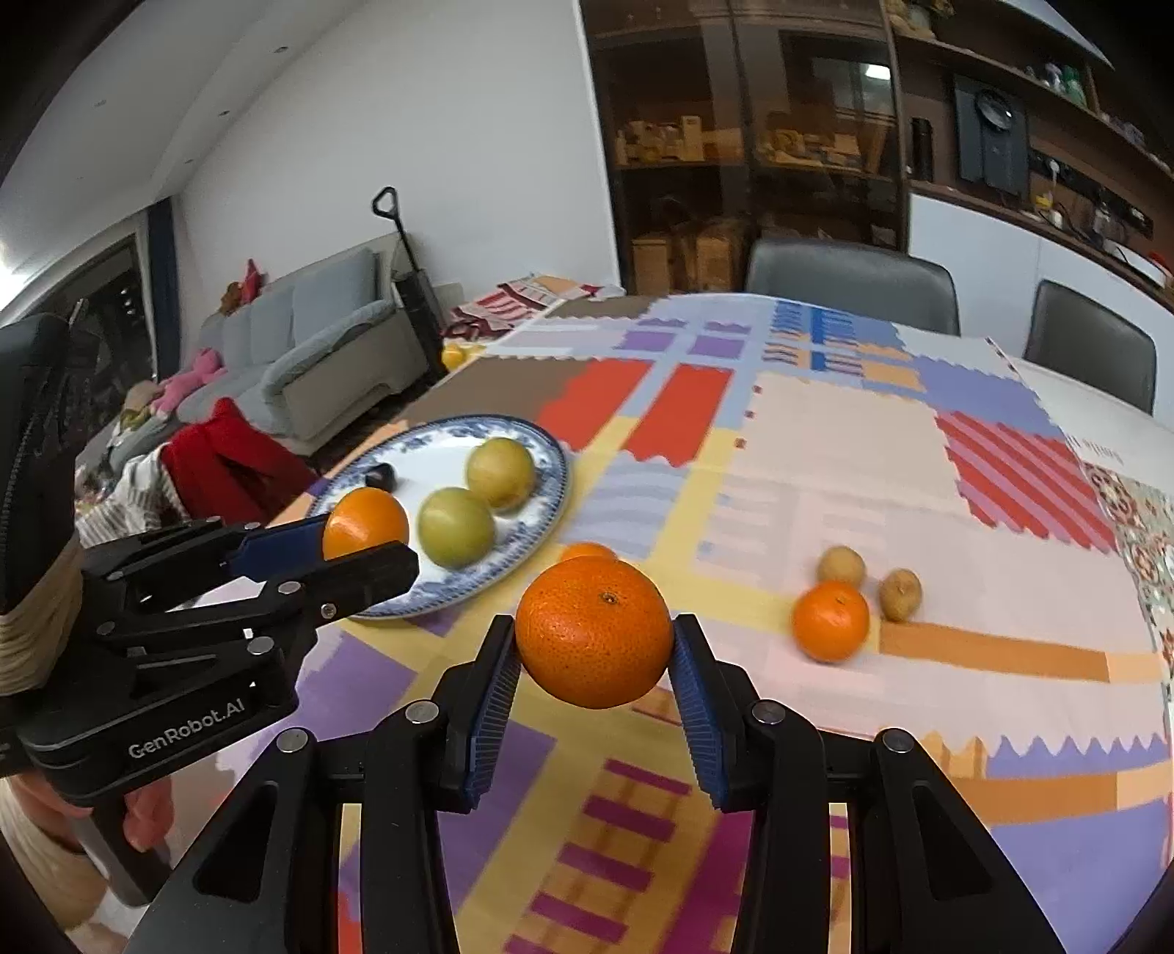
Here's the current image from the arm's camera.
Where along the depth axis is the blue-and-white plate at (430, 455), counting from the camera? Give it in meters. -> Approximately 0.373 m.
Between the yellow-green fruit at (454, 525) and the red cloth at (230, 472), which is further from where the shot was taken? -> The red cloth is deeper.
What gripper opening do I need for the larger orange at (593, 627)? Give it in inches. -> Somewhere near 1.5 in.
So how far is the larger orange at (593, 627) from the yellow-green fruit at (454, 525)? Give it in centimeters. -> I get 17.0 cm.
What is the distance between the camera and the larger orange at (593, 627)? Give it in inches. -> 3.9 in or so.
